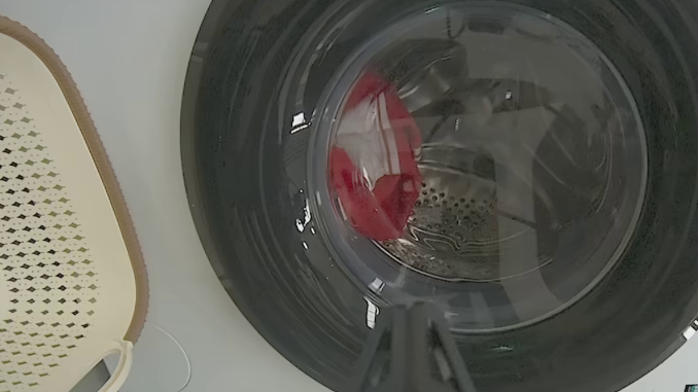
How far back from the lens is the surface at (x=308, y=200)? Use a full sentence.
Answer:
The surface at (x=308, y=200) is at a depth of 0.461 meters.
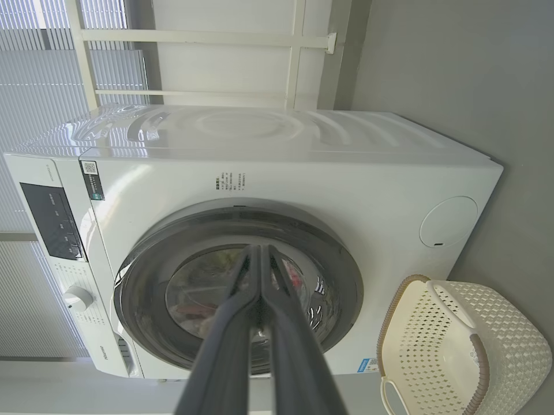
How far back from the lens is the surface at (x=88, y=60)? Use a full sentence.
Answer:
The surface at (x=88, y=60) is at a depth of 0.865 meters.
